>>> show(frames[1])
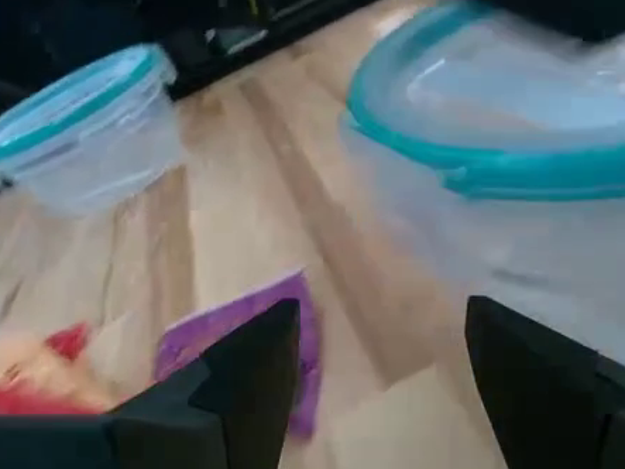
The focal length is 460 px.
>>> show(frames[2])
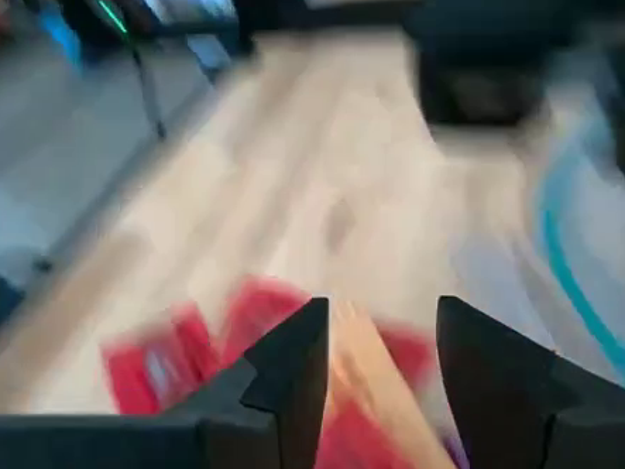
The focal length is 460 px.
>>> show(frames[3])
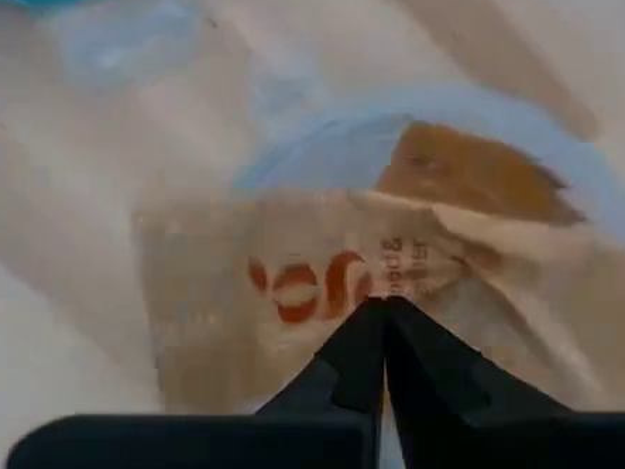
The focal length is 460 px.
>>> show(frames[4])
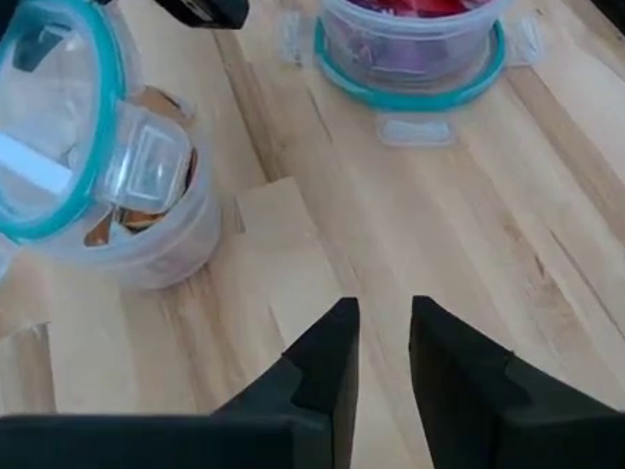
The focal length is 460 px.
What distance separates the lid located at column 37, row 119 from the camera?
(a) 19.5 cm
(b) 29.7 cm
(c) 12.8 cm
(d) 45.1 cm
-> (a)
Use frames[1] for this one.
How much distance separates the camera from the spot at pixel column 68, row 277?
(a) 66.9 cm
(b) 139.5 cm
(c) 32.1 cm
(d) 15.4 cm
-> (c)
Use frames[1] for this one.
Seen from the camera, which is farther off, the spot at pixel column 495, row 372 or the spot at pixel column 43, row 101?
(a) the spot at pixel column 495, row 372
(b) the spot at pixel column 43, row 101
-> (b)
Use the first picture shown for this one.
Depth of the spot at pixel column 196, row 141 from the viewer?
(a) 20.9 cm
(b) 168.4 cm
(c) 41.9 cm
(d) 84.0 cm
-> (c)
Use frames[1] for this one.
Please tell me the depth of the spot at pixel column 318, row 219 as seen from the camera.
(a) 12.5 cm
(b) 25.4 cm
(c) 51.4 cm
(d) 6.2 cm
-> (b)
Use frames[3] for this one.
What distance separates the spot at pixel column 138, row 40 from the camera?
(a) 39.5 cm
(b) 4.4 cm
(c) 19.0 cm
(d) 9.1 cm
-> (c)
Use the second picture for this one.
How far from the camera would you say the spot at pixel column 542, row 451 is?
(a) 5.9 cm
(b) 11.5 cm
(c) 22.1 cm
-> (a)
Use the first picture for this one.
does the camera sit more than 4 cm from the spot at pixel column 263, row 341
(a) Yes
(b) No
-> (a)
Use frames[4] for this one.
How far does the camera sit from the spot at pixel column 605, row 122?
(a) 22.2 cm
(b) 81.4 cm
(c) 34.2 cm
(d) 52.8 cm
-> (c)
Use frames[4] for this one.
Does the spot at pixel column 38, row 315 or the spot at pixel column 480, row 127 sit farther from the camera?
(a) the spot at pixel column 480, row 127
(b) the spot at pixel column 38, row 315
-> (a)
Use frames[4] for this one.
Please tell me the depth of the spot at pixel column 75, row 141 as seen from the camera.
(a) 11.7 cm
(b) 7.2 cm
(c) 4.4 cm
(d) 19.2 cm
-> (d)
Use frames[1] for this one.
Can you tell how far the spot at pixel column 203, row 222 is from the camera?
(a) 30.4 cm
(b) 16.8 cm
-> (a)
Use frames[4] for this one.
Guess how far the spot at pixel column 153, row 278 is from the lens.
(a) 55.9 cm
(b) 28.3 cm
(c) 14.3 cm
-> (b)
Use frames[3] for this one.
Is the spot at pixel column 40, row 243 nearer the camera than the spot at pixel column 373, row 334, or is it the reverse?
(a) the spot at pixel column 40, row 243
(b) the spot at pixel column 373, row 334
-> (b)
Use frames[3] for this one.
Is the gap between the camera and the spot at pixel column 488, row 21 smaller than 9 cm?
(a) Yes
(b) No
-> (b)
